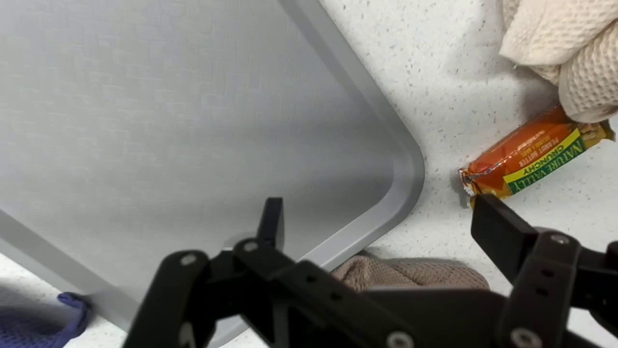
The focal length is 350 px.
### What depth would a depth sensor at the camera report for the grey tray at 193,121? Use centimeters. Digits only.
26.4

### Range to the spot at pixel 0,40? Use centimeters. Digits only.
23.0

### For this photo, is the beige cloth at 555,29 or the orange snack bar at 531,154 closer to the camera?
beige cloth

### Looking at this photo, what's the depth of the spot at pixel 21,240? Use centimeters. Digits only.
28.0

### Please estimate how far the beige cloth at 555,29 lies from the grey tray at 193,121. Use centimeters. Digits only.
24.1

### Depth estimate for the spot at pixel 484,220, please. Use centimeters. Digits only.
15.0

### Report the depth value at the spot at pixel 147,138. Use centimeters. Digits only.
26.6

